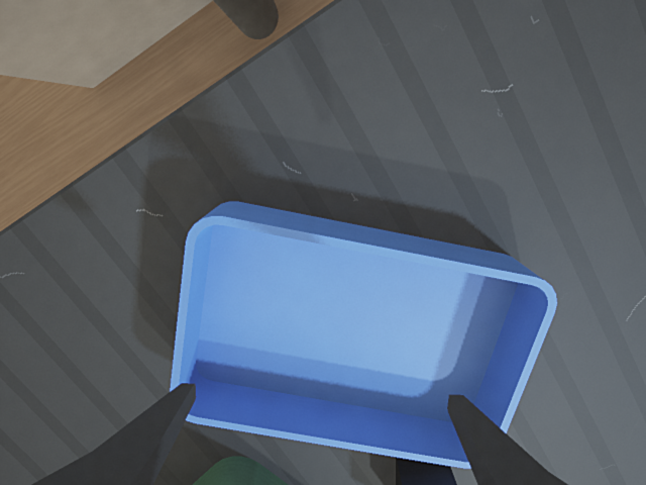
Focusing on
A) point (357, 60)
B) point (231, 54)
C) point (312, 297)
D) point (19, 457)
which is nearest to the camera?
point (357, 60)

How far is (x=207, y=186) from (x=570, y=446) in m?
0.230

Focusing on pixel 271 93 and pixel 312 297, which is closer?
pixel 271 93

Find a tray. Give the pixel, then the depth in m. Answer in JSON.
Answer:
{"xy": [351, 331], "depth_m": 0.192}

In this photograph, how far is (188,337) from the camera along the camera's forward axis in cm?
17.2

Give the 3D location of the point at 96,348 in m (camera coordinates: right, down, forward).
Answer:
(-0.112, 0.052, 0.199)

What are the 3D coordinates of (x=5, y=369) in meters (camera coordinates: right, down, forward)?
(-0.160, 0.064, 0.203)

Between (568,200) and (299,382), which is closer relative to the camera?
(568,200)

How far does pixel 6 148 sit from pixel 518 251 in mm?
1126

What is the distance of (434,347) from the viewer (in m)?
0.195

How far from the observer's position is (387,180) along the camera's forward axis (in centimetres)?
17.5

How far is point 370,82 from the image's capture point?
0.535 ft

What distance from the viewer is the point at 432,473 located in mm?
203

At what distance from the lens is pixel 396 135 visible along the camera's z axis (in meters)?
0.169

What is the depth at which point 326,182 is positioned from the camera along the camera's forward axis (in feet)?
0.574

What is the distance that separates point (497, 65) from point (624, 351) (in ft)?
0.499

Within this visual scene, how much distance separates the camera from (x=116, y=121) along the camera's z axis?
2.977 ft

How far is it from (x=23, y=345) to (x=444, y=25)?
24.2cm
